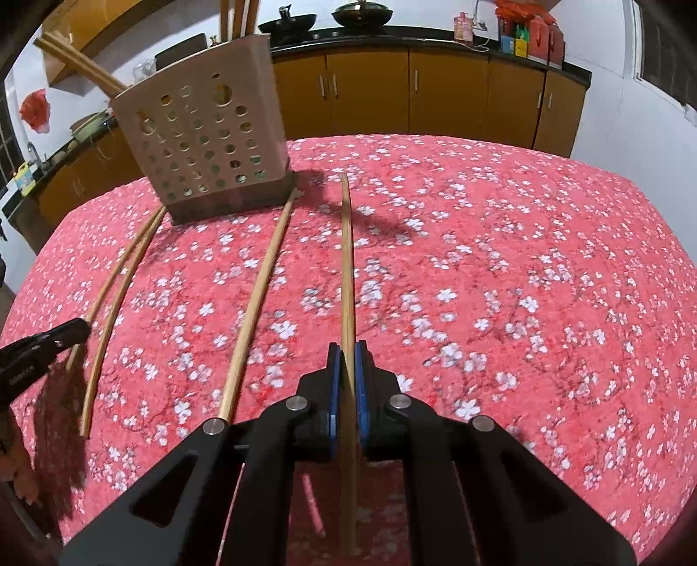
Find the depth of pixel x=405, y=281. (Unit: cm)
That's 15.7 cm.
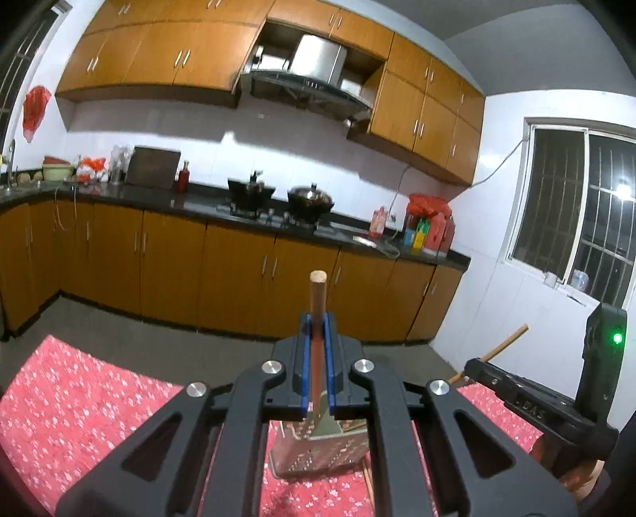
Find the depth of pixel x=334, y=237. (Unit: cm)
That's 143.7 cm.
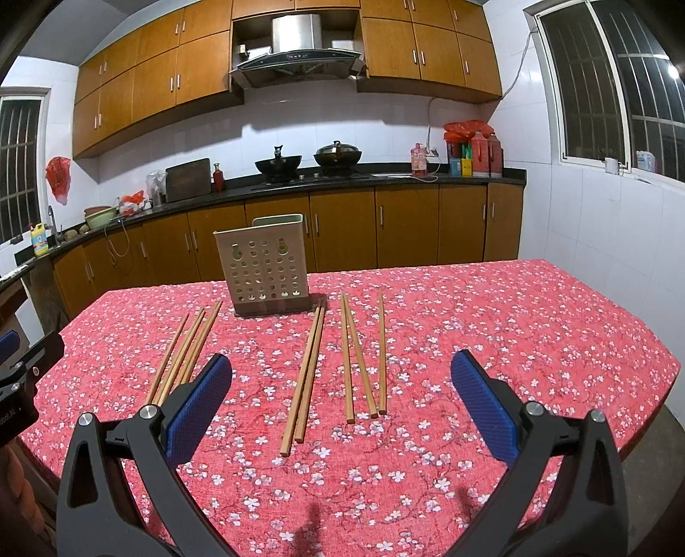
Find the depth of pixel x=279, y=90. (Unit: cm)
That's 163.9 cm.
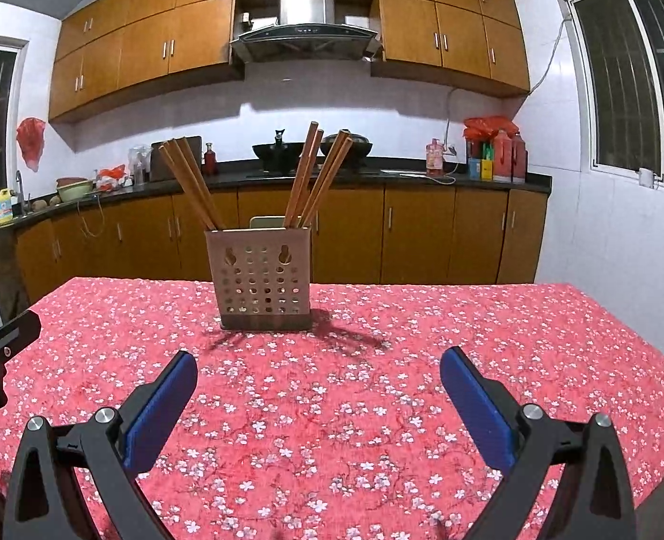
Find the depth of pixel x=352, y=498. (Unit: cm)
That's 17.2 cm.
